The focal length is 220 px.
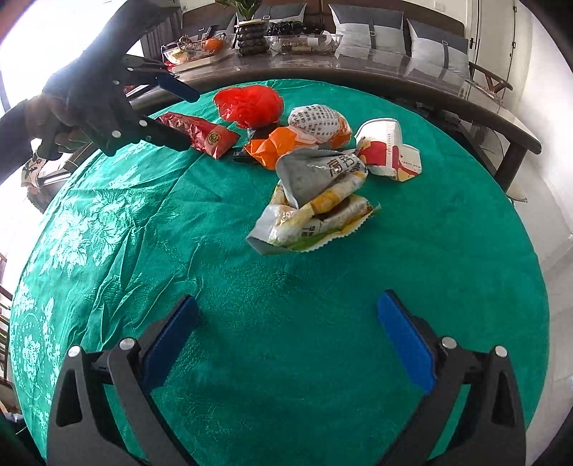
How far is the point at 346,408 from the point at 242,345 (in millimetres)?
61

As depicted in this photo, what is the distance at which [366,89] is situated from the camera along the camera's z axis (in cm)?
31.7

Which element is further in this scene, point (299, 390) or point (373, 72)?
point (373, 72)

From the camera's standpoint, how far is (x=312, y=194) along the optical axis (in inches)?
4.11

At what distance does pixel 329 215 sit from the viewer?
10.6cm

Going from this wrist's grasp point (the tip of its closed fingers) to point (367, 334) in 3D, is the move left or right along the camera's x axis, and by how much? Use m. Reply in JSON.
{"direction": "right", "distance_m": 0.041}

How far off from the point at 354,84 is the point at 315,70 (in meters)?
0.08

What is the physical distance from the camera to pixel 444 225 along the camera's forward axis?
134mm

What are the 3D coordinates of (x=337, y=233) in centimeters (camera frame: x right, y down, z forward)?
(2.6, -0.2, 10.7)

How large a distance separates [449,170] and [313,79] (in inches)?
11.51

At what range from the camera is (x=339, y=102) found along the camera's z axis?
10.51 inches

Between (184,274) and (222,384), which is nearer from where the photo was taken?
(222,384)

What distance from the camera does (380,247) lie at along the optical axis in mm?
128

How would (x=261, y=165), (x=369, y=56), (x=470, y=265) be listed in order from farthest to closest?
1. (x=369, y=56)
2. (x=261, y=165)
3. (x=470, y=265)

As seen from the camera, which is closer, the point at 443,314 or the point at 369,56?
the point at 443,314

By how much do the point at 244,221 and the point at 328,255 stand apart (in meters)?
0.06

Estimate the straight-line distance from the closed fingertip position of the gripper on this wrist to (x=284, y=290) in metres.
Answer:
0.01

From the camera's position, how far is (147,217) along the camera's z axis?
15.6 cm

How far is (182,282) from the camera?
0.399 ft

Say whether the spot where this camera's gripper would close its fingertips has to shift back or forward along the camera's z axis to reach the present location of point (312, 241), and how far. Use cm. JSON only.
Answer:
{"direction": "back", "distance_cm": 2.9}

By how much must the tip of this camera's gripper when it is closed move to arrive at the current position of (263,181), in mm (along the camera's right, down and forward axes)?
(-18, -80, 40)

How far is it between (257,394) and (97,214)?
22.7cm

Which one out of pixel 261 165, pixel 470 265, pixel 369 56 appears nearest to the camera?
pixel 470 265

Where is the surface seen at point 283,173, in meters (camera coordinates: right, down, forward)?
(-0.001, -0.030, 0.101)

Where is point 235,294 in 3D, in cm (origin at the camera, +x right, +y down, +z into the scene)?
(-2.7, 3.1, 11.6)

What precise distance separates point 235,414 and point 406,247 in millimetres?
137

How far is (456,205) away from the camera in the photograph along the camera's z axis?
0.14 meters
